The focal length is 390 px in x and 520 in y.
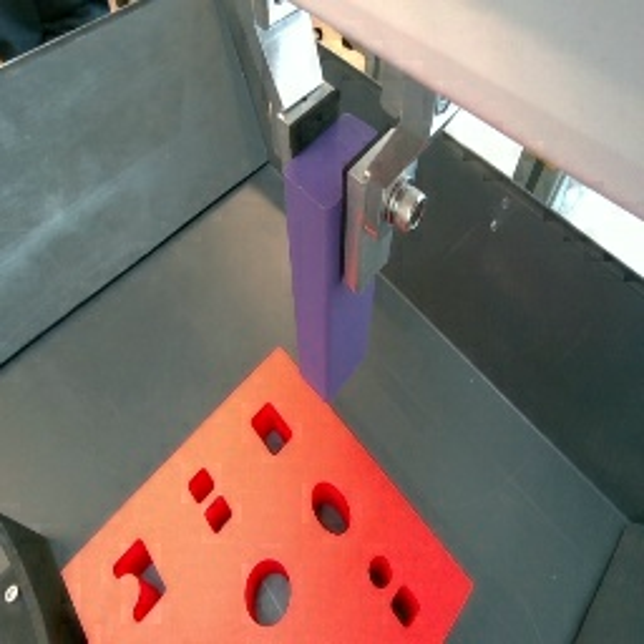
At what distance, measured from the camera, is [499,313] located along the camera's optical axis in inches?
15.53

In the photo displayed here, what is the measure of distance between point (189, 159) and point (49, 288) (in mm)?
209

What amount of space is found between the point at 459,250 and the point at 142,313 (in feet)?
1.202

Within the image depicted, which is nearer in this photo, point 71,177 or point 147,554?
point 147,554

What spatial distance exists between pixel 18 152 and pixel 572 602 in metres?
0.648

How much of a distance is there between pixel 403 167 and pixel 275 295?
1.234ft

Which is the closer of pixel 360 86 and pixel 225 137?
pixel 360 86

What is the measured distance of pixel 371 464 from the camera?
0.342 metres

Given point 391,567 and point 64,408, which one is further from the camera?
point 64,408

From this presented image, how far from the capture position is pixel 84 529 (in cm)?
36.5

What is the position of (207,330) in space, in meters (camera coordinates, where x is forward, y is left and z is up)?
(0.460, 0.126, -0.008)

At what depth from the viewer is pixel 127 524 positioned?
1.052 ft

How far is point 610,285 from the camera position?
312mm

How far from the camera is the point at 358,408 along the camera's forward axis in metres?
0.417

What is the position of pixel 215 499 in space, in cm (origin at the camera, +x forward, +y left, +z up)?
(33.0, 8.4, -11.3)

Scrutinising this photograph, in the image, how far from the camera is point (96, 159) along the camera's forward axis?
47.2cm

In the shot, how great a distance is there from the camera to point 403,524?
0.320 m
